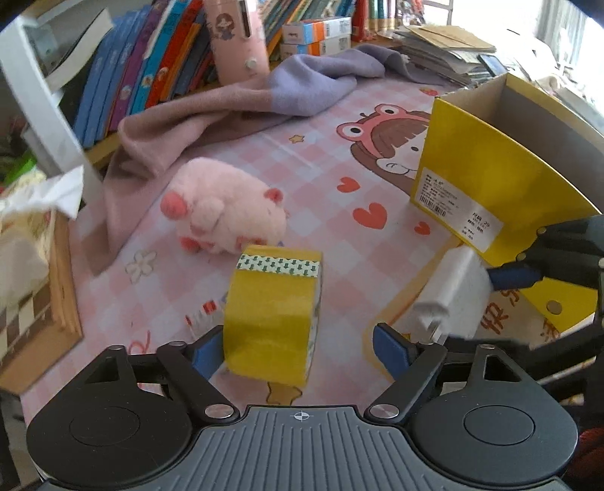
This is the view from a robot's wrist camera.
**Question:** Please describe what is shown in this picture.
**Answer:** A black gripper is positioned at a roll of yellow tape on a pink checked tablecloth, with a pink plush toy, a row of books, an open yellow box and a second gripper holding a white object nearby.

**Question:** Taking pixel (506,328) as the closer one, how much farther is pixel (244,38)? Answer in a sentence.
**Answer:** Measured from the camera, pixel (244,38) sits behind pixel (506,328) by 11.5 cm.

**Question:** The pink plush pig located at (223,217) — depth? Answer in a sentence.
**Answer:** The camera is separated from the pink plush pig located at (223,217) by 20.6 cm.

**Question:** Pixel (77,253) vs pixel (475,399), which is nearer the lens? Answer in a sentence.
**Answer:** Comparing how far pixel (77,253) and pixel (475,399) are from the camera, the nearer is pixel (475,399).

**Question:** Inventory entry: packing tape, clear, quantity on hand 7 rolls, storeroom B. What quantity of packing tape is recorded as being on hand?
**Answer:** 7 rolls

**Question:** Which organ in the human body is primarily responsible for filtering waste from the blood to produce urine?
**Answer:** The kidney

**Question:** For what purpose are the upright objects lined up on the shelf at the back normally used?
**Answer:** Reading

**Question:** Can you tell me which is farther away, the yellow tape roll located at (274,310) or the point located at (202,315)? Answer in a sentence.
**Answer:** As for the yellow tape roll located at (274,310) and the point located at (202,315), the farther away is the point located at (202,315).

